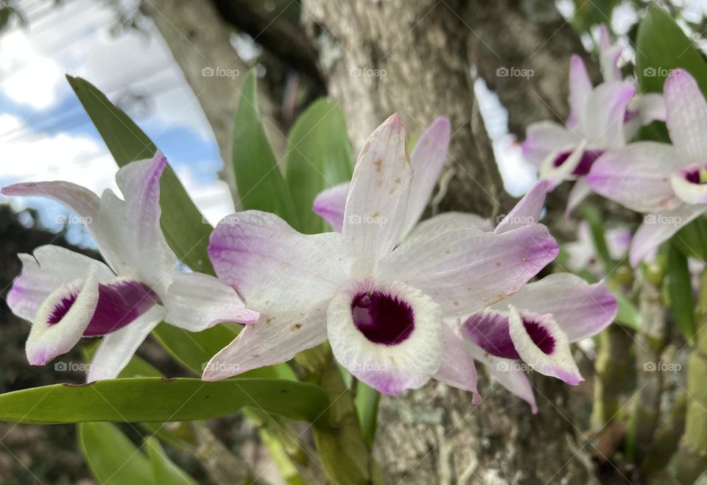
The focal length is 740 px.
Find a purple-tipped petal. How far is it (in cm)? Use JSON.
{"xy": [469, 263], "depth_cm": 14.7}
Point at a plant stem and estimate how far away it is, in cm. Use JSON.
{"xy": [648, 367], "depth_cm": 26.6}
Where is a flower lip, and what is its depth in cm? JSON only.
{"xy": [110, 306], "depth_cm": 15.3}
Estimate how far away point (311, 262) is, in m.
0.14
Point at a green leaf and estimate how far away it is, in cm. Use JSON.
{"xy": [171, 189], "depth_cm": 17.3}
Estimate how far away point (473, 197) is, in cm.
25.2
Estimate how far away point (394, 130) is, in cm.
14.5
